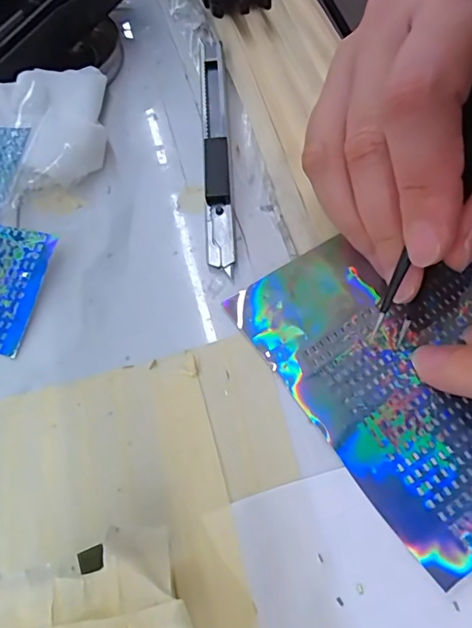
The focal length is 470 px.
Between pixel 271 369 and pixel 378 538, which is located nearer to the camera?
pixel 378 538

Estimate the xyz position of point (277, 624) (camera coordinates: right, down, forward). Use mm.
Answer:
(11, 80, 122)

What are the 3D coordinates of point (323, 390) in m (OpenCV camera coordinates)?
(0.028, 0.024, 0.151)

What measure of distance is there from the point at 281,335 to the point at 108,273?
70mm

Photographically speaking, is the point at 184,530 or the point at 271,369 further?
the point at 271,369

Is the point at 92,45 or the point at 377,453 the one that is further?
the point at 92,45

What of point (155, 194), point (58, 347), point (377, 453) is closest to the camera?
point (377, 453)

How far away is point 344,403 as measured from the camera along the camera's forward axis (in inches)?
5.84

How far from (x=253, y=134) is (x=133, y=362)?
11.3 centimetres

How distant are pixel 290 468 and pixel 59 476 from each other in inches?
2.76

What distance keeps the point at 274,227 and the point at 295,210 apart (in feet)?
0.035

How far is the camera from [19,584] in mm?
102

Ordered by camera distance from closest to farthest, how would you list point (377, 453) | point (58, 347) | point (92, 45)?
point (377, 453)
point (58, 347)
point (92, 45)

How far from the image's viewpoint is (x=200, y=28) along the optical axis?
9.84 inches

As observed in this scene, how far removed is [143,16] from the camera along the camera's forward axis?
268 millimetres

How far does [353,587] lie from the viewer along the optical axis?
125 millimetres

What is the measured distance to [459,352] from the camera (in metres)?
0.139

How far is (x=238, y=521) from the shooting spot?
13.4 cm

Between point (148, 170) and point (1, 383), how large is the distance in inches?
4.19

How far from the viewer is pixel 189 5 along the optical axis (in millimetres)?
264

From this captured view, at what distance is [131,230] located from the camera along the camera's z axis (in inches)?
7.51

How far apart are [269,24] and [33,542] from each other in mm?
243

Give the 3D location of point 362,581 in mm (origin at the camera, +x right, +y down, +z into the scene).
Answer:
(34, 71, 125)
